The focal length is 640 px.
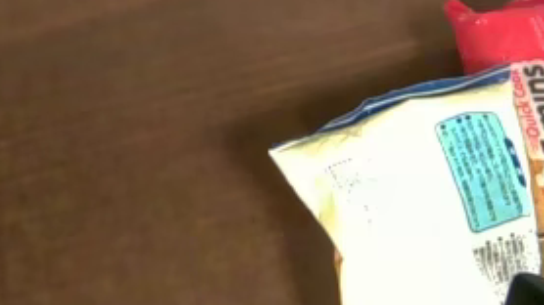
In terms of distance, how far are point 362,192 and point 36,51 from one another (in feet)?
0.808

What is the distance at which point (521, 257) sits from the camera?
1.087 ft

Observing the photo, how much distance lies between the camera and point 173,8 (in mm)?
433

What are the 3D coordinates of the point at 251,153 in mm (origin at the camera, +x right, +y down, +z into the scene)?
(-14, 0, 398)

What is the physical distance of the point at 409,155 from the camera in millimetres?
347

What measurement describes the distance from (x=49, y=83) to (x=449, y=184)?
262mm

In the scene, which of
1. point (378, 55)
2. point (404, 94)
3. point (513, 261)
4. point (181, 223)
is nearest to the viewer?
point (513, 261)

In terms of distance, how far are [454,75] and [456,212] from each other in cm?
10.5

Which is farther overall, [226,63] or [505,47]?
[226,63]

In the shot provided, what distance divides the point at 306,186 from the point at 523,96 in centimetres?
12.6

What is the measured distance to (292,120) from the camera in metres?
0.403

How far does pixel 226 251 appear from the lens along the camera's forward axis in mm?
381

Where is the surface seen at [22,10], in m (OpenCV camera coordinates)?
(-0.182, -0.103, 0.440)

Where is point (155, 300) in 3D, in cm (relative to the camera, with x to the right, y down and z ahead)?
(-6.9, 8.5, 37.4)

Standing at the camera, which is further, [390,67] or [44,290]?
[390,67]

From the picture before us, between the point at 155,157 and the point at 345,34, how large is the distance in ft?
0.482

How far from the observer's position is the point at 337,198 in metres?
0.345

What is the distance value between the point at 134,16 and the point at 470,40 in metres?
0.219

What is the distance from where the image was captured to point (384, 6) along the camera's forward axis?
1.389ft

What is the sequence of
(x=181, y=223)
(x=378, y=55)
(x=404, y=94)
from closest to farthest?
(x=404, y=94) < (x=181, y=223) < (x=378, y=55)

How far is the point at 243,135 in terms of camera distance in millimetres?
402

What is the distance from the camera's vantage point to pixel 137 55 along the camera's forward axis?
1.389ft

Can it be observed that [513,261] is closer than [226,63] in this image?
Yes
